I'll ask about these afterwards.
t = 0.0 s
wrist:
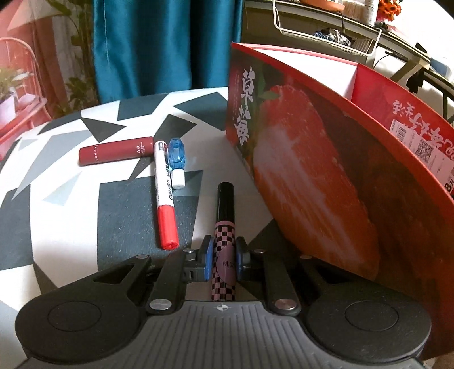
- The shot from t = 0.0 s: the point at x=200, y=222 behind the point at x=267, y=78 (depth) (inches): 1.7
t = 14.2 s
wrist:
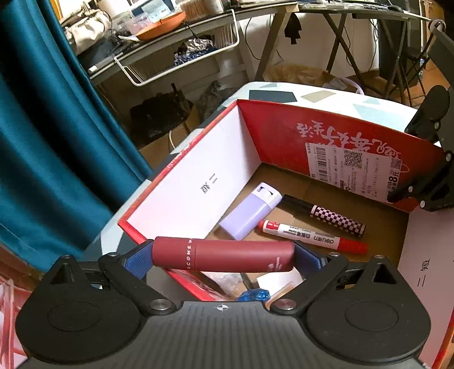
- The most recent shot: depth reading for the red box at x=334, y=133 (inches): 8.2
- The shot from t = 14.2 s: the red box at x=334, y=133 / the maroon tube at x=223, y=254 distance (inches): 7.1
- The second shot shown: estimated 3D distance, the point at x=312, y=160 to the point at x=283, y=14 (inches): 21.8
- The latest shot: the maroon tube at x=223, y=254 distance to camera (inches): 5.0
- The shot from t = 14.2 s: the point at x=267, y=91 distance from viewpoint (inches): 20.6
